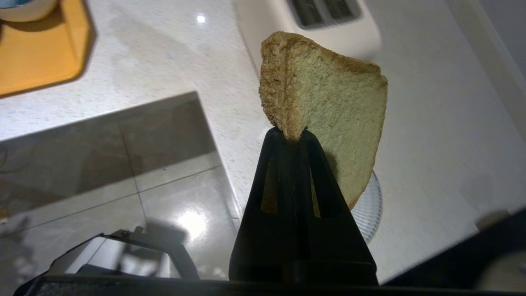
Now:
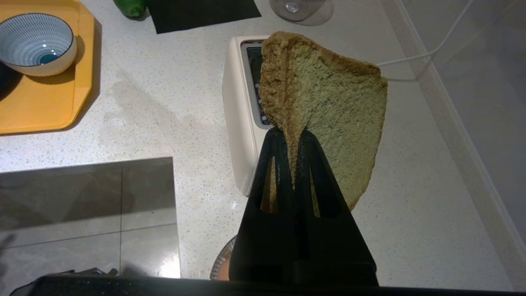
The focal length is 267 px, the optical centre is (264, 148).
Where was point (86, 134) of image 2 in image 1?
[99, 81]
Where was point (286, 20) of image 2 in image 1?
out of view
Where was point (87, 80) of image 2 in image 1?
[81, 19]
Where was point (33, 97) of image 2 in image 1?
[25, 48]
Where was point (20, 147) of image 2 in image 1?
[33, 105]
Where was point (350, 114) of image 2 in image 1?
moved
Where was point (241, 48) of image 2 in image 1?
out of view
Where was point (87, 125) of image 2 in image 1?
[96, 71]
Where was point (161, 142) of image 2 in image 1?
[181, 77]
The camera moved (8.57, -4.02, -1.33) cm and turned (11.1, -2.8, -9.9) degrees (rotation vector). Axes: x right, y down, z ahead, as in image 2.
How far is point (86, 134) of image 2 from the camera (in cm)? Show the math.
Same point in image 1: (99, 81)
Lens distortion: small
Without the rotation = (99, 81) rotated by (-11.1, 2.8, 9.9) degrees = (131, 111)
Shift in x = 131 - 86 = 45 px
Pixels from centre = 131 - 264 = -133 px
Depth = (focal length * move right - pixels from centre * move ahead) / shift = (267 * 8.57 - (-133) * (-1.33)) / 45 = (2288.19 - 176.89) / 45 = 2111.3 / 45 = 46.9 cm
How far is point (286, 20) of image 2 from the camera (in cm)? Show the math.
Same point in image 1: out of view, so can't triangulate
Depth by eye ≈ 67.3 cm
